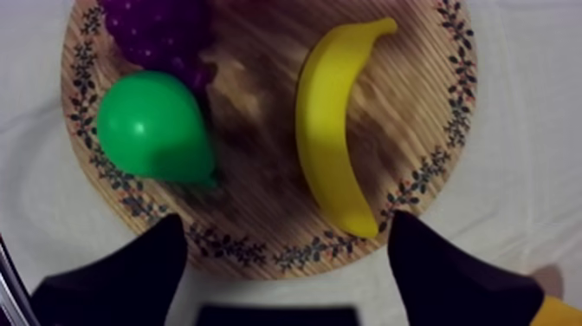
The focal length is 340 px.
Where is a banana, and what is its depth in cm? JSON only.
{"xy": [340, 54], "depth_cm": 19.3}
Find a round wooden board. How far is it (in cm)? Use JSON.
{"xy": [261, 237], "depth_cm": 23.1}
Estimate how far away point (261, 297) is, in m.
0.248
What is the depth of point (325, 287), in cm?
25.3
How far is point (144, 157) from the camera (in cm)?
16.6
